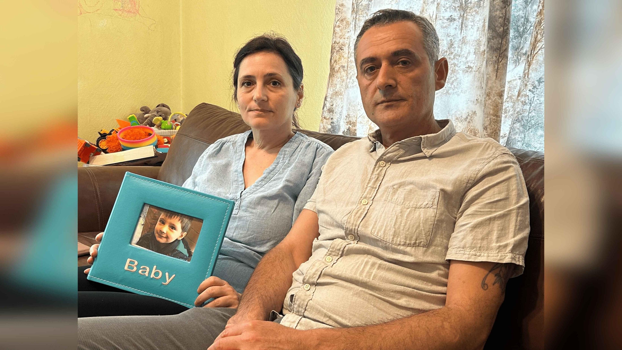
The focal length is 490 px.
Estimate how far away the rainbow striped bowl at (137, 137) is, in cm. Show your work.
Opposite edges: (118, 139), (156, 133)
Actual size ~ 20.9 cm
Size in pixels = sqrt((156 - 118)**2 + (139 - 133)**2) = 38 px
Distance from the camera = focal length * actual size / size in pixels = 490 * 20.9 / 38 = 269.5 cm
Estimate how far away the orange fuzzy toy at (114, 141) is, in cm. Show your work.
Opposite edges: (112, 133), (116, 152)
Actual size ~ 10.8 cm
Size in pixels = sqrt((116 - 112)**2 + (152 - 133)**2) = 19 px
Distance from the camera = focal length * actual size / size in pixels = 490 * 10.8 / 19 = 278.5 cm
